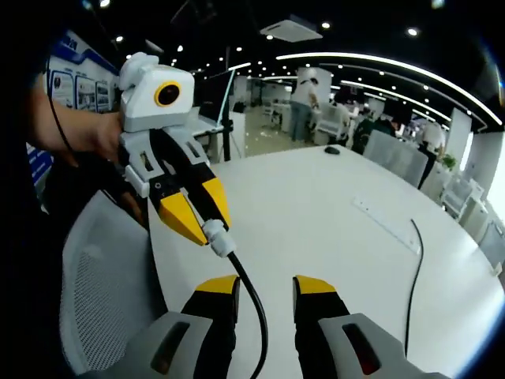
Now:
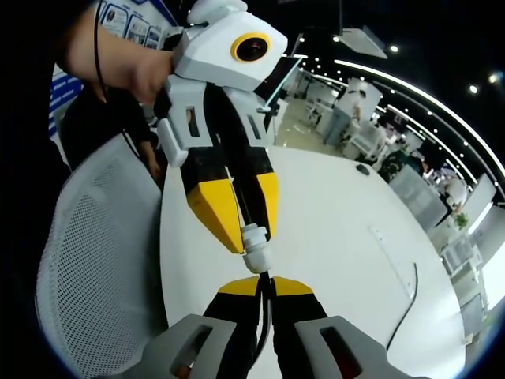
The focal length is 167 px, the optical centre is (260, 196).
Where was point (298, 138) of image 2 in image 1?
[267, 143]
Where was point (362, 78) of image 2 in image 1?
[308, 65]
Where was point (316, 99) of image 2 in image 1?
[273, 101]
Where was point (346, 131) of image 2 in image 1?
[310, 120]
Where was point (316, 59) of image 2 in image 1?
[259, 63]
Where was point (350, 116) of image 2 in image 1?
[309, 105]
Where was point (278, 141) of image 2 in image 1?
[248, 153]
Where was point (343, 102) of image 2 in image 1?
[298, 94]
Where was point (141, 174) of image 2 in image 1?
[126, 221]
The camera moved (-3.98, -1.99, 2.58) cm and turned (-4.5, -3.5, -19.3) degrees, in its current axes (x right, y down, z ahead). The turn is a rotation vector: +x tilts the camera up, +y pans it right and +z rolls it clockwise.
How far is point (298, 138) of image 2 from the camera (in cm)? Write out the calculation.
Match in image 1: (267, 143)
Lens distortion: small
With the camera's turn undone = (267, 143) rotated by (4.5, 3.5, 19.3) degrees = (297, 135)
Parallax in y = 135 - 138 = -3 px, too small to triangulate
Estimated depth ≈ 323.9 cm
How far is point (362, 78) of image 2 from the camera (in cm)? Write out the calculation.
Match in image 1: (308, 65)
Lens distortion: too large to triangulate
Estimated depth ≈ 354.8 cm
